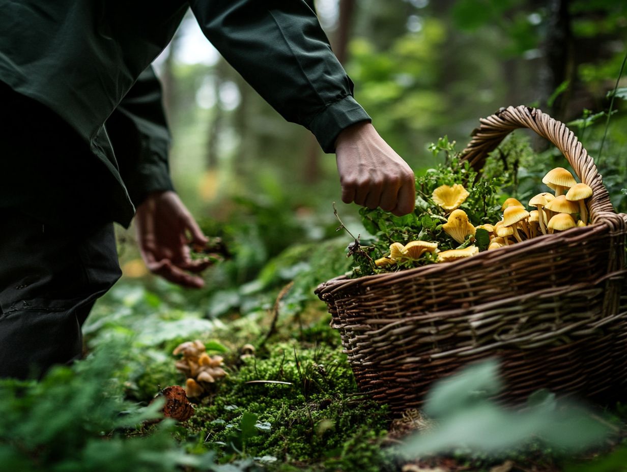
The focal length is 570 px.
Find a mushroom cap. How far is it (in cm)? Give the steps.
Position in the image: (457, 254)
Edge pixels: (437, 258), (478, 249)
Apparent span = sqrt((478 - 437)^2 + (258 - 249)^2) = 42 px
Real span ≈ 6.9 cm
Depth = focal length * real span / apparent span = 570 * 6.9 / 42 = 93.6 cm
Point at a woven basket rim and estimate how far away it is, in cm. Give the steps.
Position in the image: (465, 261)
Edge pixels: (315, 291), (626, 220)
Apparent span = sqrt((626 - 315)^2 + (291 - 220)^2) = 319 px
Real span ≈ 47.9 cm
Depth = focal length * real span / apparent span = 570 * 47.9 / 319 = 85.6 cm
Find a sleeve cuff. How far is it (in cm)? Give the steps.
Position in the image: (336, 121)
Edge pixels: (316, 138), (358, 103)
Apparent span = sqrt((358 - 316)^2 + (138 - 103)^2) = 55 px
Real span ≈ 9.0 cm
Depth = focal length * real span / apparent span = 570 * 9.0 / 55 = 93.3 cm
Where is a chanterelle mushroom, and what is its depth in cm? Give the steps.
Position in the image: (580, 198)
Edge pixels: (577, 183), (585, 223)
Apparent span = sqrt((585 - 577)^2 + (223 - 183)^2) = 41 px
Real span ≈ 6.5 cm
Depth = focal length * real span / apparent span = 570 * 6.5 / 41 = 90.4 cm
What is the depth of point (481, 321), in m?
0.851
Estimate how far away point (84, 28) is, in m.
1.016
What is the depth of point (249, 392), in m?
1.228
